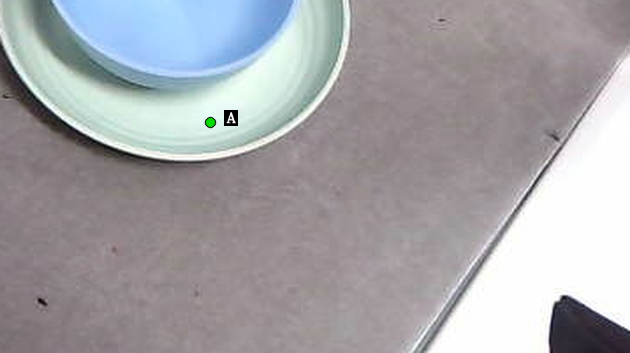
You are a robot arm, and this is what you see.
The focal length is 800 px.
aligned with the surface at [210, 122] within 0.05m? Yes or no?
No

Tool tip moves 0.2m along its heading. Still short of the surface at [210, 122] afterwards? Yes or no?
Yes

